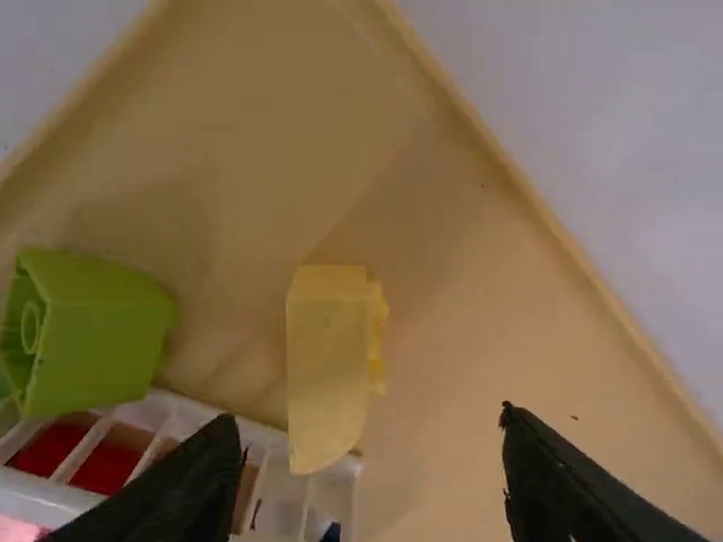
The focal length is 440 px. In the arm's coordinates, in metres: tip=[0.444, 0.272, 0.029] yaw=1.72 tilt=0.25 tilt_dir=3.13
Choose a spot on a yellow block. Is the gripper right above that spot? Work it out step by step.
Yellow block: pixel (327, 373)
Spot straight below the gripper: (370, 394)
Error right in the image: about -0.010 m
Error up in the image: about 0.007 m
Image right, in the arm's axes = (cos(yaw), sin(yaw)) = (cos(1.72), sin(1.72)) = (-0.149, 0.989)
Image up, in the arm's axes = (-sin(yaw), cos(yaw)) = (-0.989, -0.149)
Move = error right * image right + error up * image up = -0.010 * (-0.149, 0.989) + 0.007 * (-0.989, -0.149) = (-0.005, -0.011) m
New position = tip + move = (0.444, 0.272) + (-0.005, -0.011) = (0.439, 0.261) m
Length of the move = sqrt((-0.005)^2 + (-0.011)^2) = 0.012 m
Lined up (within 0.02 m)? 0.012 < 0.02, so yes
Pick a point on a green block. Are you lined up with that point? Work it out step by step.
Green block: pixel (103, 339)
Spot straight below the gripper: (370, 394)
Error right in the image: about -0.067 m
Error up in the image: about 0.015 m
Image right, in the arm's axes = (cos(yaw), sin(yaw)) = (cos(1.72), sin(1.72)) = (-0.149, 0.989)
Image up, in the arm's axes = (-sin(yaw), cos(yaw)) = (-0.989, -0.149)
Move = error right * image right + error up * image up = -0.067 * (-0.149, 0.989) + 0.015 * (-0.989, -0.149) = (-0.005, -0.068) m
New position = tip + move = (0.444, 0.272) + (-0.005, -0.068) = (0.439, 0.204) m
Length of the move = sqrt((-0.005)^2 + (-0.068)^2) = 0.068 m
Lined up (within 0.02 m)? 0.068 >= 0.02, so no
